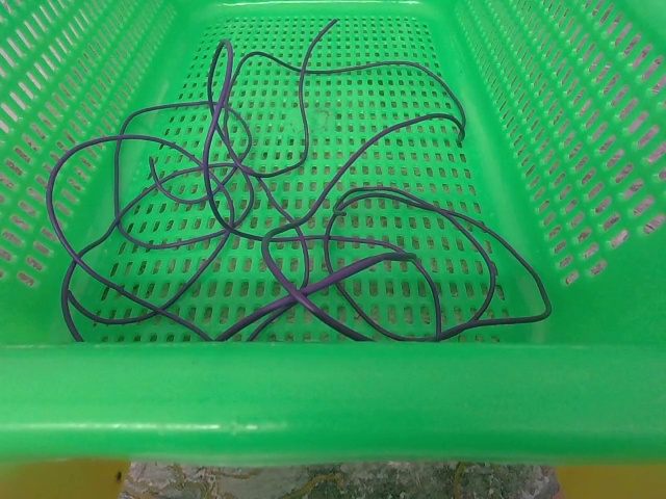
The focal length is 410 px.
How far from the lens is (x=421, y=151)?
22.4 centimetres

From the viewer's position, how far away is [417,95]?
25.5cm

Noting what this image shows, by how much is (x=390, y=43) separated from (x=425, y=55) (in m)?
0.027

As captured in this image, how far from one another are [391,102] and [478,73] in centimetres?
5.3

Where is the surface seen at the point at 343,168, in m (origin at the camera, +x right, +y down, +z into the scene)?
(0.005, -0.042, 0.212)

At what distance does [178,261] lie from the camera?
7.17 inches

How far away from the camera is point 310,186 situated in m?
0.210

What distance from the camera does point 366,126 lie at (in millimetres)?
237

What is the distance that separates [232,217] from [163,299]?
4.9 cm

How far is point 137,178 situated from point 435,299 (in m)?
0.165

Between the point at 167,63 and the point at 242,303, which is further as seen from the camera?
the point at 167,63

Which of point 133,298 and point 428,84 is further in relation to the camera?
point 428,84

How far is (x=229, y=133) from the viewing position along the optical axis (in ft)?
0.764

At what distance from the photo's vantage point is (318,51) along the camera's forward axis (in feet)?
0.923

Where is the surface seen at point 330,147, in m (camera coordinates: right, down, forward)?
(-0.002, -0.057, 0.227)

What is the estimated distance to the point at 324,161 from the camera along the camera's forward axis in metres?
0.220

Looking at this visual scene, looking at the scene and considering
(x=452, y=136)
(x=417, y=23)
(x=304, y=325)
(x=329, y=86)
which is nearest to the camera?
(x=304, y=325)
